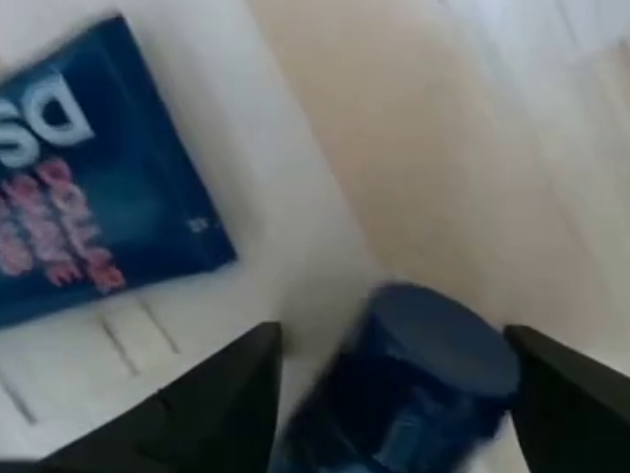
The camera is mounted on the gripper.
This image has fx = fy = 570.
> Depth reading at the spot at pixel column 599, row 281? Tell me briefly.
Around 102 mm.
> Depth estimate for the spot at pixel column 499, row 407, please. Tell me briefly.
Roughly 81 mm from the viewpoint.
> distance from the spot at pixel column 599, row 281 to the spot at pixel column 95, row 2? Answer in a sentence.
That's roughly 103 mm.
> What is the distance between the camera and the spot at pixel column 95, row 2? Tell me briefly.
Roughly 99 mm from the viewpoint.
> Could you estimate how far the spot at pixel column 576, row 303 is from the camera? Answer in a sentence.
It's about 104 mm away.
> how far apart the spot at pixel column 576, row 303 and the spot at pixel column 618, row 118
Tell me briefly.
34 mm or so.
